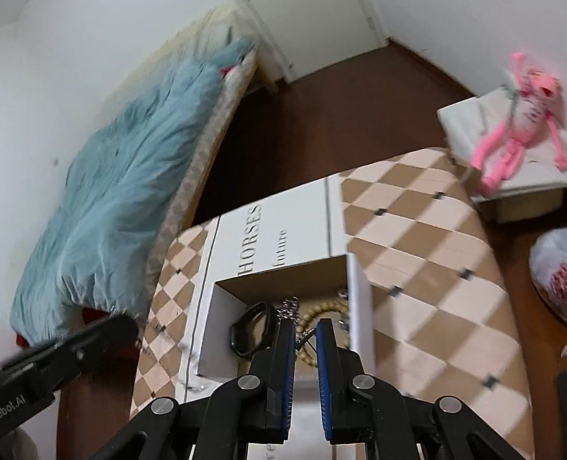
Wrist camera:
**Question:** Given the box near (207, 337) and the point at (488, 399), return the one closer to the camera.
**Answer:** The point at (488, 399)

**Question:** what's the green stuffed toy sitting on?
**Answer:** the stuffed toy is actually pink, and it's sitting on something white.

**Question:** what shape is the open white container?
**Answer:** rectangular, like a box

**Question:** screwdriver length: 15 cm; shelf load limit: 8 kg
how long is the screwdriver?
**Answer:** the screwdriver is 15 cm long.

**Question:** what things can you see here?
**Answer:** there's a bed with blue bedding, a checkered mat, an open white box with a black round item and beads in it, a pink plush toy and black gripper parts.

